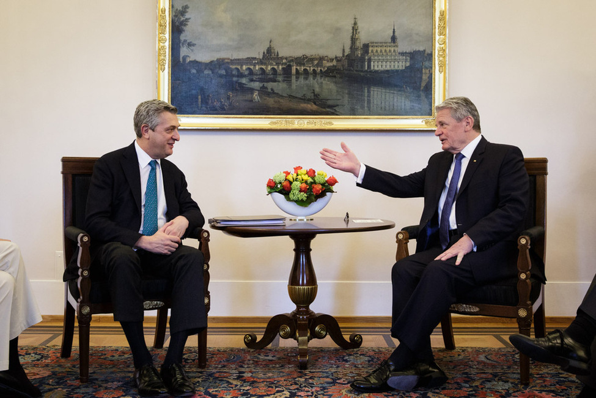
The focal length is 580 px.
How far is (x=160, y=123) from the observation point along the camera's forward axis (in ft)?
10.9

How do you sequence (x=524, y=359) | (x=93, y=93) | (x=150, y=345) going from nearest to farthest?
(x=524, y=359)
(x=150, y=345)
(x=93, y=93)

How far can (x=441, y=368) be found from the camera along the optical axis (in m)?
3.24

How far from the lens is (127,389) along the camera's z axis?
9.39ft

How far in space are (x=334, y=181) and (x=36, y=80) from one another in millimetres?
2596

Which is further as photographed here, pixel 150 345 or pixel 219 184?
pixel 219 184

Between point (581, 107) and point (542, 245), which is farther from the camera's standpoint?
point (581, 107)

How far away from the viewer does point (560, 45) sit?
4.48 metres

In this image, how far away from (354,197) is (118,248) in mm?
2125

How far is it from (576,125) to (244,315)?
2981 millimetres

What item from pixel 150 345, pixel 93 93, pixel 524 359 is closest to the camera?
pixel 524 359

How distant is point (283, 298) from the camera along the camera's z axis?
4.55 metres

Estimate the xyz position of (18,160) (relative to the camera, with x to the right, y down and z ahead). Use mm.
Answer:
(-2165, -301, 4508)

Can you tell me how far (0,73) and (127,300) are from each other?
2643 mm

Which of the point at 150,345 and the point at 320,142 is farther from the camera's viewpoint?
the point at 320,142

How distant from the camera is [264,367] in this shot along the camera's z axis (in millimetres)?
3281

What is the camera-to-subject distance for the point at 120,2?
4.47 meters

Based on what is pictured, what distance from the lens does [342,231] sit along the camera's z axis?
3072mm

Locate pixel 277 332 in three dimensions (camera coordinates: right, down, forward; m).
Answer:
(-0.13, 0.84, 3.64)

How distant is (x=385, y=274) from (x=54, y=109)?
2869mm

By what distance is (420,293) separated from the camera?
9.45ft

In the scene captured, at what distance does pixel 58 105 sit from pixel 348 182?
2.32 meters

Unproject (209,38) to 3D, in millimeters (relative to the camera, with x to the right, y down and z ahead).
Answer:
(-677, -1221, 4445)
